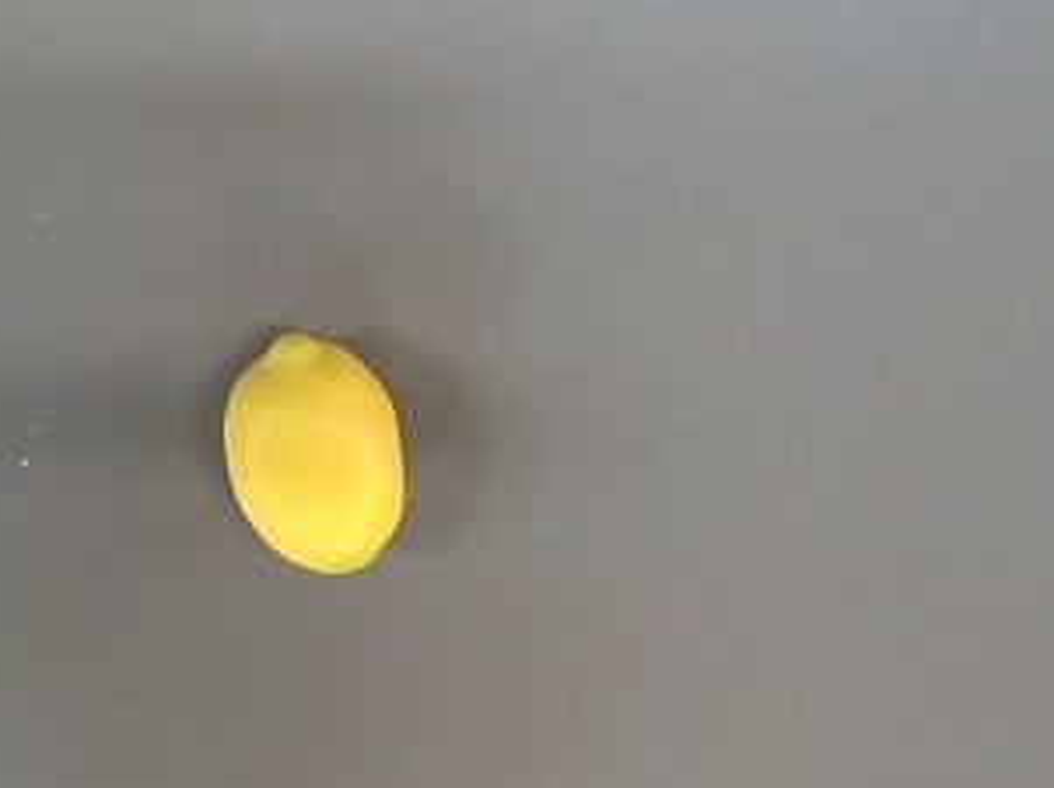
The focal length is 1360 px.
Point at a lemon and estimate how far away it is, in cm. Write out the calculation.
Location: (309, 429)
Opposite edges: (315, 337), (315, 569)
Span in the image = 569 − 337 = 232 px
Physical span ≈ 8.3 cm
Distance = focal length × physical span ÷ span in the image = 1360 × 8.3 ÷ 232 = 48.7 cm
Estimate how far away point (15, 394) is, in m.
0.514
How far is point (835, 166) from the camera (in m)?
0.490
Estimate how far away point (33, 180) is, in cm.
48.8
